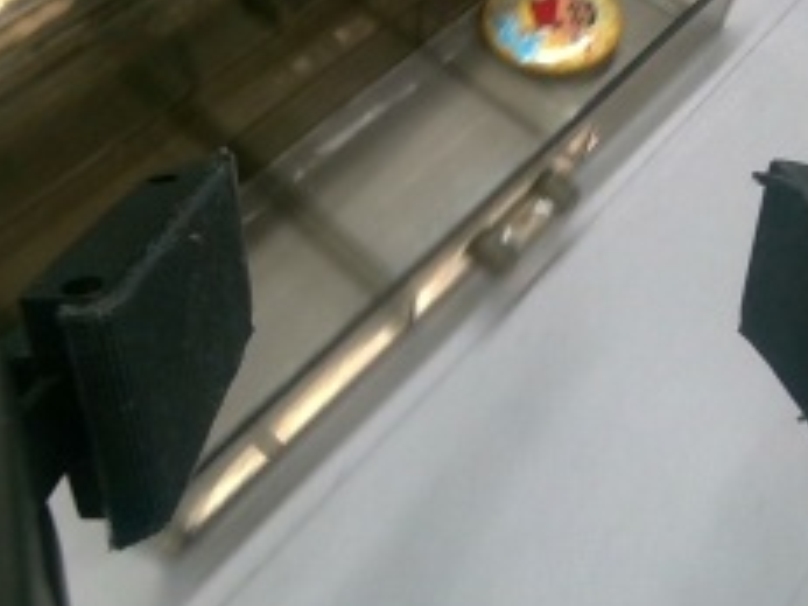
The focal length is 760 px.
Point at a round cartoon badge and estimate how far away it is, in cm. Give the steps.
Location: (554, 15)
Edge pixels: (484, 22), (620, 22)
Size in the image = 620 − 484 = 136 px
True size ≈ 4.3 cm
Distance = focal length × true size ÷ size in the image = 760 × 4.3 ÷ 136 = 24.0 cm
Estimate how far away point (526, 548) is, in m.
0.167
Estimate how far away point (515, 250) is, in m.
0.188
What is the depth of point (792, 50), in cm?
24.3
